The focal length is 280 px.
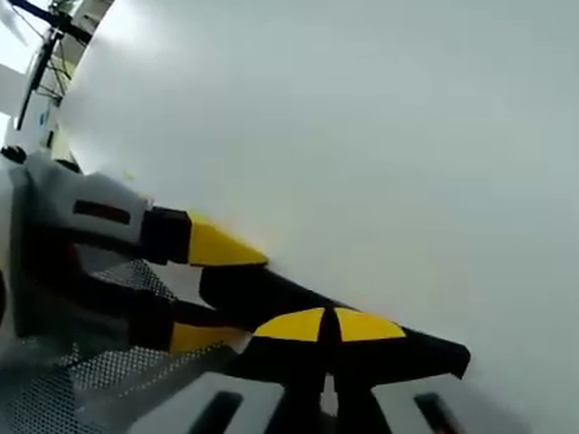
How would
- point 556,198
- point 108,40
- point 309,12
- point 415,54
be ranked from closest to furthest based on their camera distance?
point 556,198, point 415,54, point 309,12, point 108,40

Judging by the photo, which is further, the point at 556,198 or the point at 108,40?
the point at 108,40

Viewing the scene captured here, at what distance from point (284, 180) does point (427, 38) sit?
11.9 cm

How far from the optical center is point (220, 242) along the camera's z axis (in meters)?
0.14

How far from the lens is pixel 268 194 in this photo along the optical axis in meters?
0.17

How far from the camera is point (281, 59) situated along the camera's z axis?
0.17 metres

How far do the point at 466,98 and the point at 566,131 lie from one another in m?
0.06

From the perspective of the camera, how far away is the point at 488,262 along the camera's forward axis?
10.7 centimetres

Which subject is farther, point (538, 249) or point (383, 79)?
point (383, 79)

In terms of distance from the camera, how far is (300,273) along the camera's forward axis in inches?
5.98

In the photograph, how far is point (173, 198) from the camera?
0.21 meters

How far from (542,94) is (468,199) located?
0.245 ft

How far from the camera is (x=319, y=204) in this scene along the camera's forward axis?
0.15m

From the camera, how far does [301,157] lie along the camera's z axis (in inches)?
6.15

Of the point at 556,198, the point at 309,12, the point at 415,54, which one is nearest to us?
the point at 556,198

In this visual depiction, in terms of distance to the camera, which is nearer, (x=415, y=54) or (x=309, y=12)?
(x=415, y=54)

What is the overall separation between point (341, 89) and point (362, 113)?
21 mm

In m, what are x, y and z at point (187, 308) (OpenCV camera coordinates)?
(-0.059, 0.052, 0.148)

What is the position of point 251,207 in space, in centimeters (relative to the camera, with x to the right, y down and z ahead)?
(-2.3, -0.5, 17.0)

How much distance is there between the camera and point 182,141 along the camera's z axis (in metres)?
0.21

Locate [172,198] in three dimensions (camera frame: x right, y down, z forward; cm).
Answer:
(-9.1, -1.2, 20.7)

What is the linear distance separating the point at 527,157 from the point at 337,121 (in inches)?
4.08

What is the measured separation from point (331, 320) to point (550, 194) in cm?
12.0
